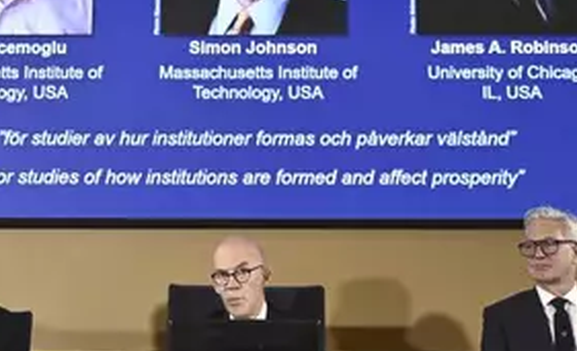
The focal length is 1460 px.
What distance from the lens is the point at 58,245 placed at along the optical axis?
492cm

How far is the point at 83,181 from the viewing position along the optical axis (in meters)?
4.85

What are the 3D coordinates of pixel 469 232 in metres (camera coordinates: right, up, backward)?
(0.61, -0.19, -4.94)

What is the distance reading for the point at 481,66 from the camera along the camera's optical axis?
4913 mm

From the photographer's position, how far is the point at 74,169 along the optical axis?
191 inches

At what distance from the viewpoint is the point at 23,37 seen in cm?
494

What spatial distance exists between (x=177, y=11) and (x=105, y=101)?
1.30 ft

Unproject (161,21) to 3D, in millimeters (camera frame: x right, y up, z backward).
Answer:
(-435, 526, -4943)

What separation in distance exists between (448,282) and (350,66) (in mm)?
796

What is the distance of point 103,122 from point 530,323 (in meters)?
1.61

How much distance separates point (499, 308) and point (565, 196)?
795mm

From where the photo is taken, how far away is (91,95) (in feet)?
16.1

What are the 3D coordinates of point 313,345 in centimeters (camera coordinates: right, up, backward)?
(6, -40, -345)

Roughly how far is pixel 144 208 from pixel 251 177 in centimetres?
37

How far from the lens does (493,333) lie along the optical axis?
4.15 meters

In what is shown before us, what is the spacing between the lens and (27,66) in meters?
4.91

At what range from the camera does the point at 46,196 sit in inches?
191

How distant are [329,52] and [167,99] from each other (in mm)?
572
